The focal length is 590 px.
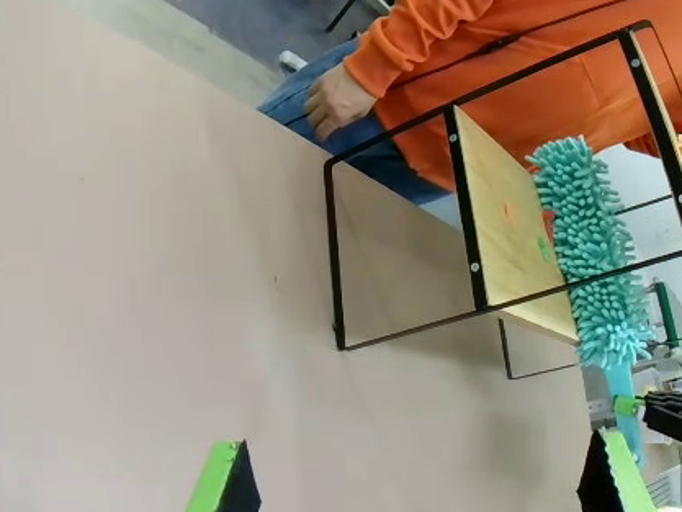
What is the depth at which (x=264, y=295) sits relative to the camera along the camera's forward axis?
51.2 centimetres

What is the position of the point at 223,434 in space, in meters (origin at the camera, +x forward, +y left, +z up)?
(0.422, 0.090, -0.131)

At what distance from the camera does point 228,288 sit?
480 millimetres

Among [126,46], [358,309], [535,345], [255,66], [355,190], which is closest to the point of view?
[126,46]

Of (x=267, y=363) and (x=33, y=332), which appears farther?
(x=267, y=363)

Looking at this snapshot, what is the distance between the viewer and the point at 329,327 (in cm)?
56.8

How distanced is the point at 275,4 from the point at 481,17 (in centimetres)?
185.3

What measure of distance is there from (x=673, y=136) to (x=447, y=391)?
1.386 feet

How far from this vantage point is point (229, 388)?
443mm

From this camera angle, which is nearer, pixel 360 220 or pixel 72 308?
pixel 72 308

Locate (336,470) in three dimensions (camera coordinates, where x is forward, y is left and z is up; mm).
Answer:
(499, 7, -189)

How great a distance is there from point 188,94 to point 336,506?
0.391 meters

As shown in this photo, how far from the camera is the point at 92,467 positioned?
33.1 cm

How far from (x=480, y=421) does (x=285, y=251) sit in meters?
0.375

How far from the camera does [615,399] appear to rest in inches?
24.08

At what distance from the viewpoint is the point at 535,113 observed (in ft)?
2.358

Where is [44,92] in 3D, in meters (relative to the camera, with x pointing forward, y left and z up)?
(0.395, 0.222, 0.124)

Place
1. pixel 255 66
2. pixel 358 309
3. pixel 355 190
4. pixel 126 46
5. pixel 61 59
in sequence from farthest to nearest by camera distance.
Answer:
1. pixel 255 66
2. pixel 355 190
3. pixel 358 309
4. pixel 126 46
5. pixel 61 59

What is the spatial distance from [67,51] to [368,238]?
383 mm

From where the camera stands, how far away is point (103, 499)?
12.89 inches

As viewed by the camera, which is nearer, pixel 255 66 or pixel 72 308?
pixel 72 308

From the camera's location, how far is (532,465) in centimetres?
83.8

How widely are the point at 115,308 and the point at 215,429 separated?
0.376 feet
